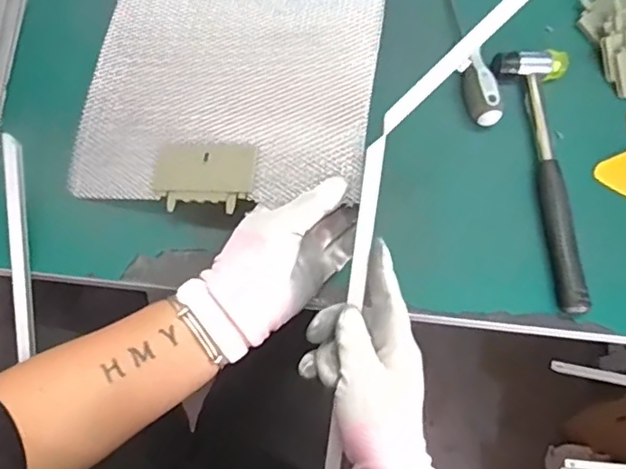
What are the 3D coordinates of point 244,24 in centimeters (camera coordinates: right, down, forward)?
(-6.4, -18.7, 52.5)

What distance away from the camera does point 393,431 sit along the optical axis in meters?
0.395

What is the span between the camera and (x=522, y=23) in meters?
0.612

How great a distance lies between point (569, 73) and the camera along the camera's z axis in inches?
23.35

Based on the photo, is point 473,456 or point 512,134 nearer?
point 512,134

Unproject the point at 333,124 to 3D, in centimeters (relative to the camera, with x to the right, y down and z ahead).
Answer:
(1.3, -8.5, 46.5)

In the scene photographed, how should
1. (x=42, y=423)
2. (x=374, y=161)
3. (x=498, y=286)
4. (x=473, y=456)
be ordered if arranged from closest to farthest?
(x=42, y=423)
(x=374, y=161)
(x=498, y=286)
(x=473, y=456)

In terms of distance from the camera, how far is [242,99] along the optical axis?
48.6 cm

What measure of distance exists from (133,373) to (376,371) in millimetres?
169

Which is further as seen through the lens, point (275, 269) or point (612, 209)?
point (612, 209)

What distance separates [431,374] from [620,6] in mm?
756

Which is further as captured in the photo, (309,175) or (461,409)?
(461,409)

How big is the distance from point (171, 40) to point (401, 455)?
0.399 metres

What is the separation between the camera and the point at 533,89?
569mm

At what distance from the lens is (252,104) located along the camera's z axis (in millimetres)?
483

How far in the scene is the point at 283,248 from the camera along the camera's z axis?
41.1 centimetres

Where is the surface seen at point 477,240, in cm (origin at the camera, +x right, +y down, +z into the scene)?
(14.6, 0.8, 55.7)

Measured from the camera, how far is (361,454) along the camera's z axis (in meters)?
0.390

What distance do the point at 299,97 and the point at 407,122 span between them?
133 millimetres

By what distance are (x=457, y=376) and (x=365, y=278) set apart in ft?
2.654

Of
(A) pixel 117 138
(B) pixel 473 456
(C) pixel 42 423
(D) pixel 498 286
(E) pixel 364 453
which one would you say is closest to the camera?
(C) pixel 42 423

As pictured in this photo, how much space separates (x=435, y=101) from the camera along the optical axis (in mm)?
560

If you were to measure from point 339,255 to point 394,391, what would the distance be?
0.407 ft
